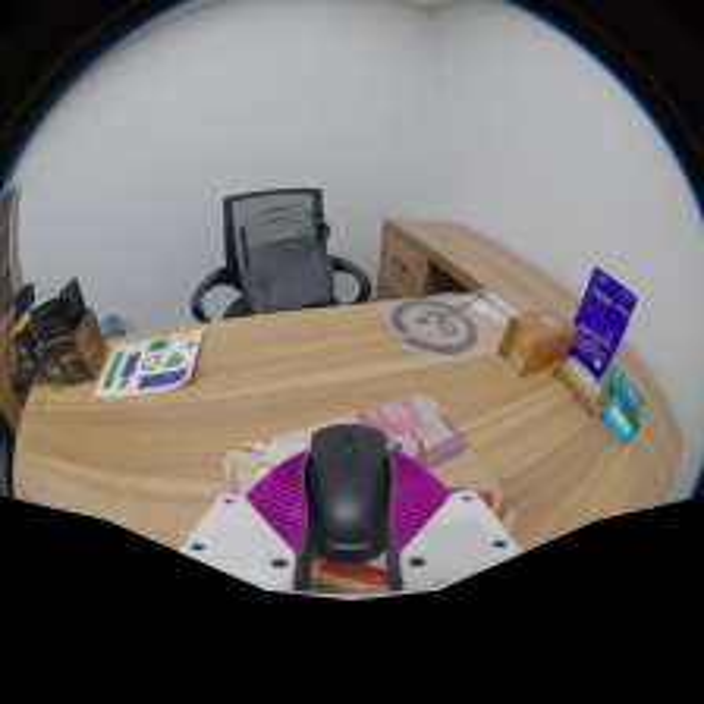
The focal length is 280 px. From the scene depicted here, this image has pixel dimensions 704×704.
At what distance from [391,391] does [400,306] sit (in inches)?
8.62

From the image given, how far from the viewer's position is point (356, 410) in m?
0.322

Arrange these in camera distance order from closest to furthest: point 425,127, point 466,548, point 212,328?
1. point 466,548
2. point 212,328
3. point 425,127

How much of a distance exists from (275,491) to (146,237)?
1.663m

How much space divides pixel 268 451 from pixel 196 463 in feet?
0.279

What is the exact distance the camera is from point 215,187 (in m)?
1.105

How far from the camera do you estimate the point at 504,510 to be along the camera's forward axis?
216mm

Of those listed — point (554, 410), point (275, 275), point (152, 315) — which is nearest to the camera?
point (554, 410)

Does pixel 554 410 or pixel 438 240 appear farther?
pixel 438 240

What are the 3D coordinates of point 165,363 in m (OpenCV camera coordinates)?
(-0.291, 0.019, 0.355)

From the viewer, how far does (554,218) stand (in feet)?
2.467

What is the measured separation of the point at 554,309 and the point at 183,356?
85.9cm

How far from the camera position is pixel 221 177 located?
3.555 ft

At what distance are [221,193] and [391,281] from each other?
99.8 cm

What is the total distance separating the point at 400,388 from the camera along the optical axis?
0.354m

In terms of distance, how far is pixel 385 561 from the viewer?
0.183 m

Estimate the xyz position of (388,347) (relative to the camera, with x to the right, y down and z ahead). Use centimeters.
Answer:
(5.5, -0.5, 42.0)

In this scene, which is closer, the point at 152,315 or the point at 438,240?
the point at 438,240

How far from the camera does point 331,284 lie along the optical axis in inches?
38.75

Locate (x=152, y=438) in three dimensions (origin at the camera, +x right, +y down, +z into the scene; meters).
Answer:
(-0.243, 0.106, 0.254)

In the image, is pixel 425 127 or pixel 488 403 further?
pixel 425 127

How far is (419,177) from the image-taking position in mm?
1349

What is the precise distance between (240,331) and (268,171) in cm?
117.0
